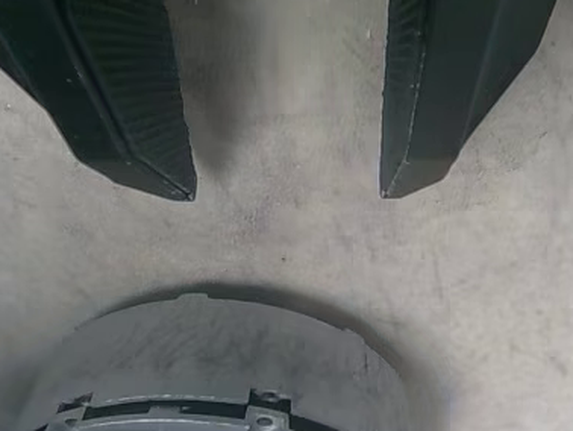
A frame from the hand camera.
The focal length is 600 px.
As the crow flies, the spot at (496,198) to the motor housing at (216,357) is 5.8cm.
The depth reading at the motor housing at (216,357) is 10.7cm.
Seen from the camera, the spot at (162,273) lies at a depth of 12.1cm.
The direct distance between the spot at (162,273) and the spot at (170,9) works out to 5.3cm.
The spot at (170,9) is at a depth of 8.9cm.
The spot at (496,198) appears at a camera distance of 10.6cm.
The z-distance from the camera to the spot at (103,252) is 11.9cm.
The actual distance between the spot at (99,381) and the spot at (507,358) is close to 8.7cm.
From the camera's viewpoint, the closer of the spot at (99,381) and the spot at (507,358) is the spot at (99,381).
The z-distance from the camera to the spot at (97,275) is 12.3cm.
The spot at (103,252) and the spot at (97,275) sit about 0.6cm from each other.
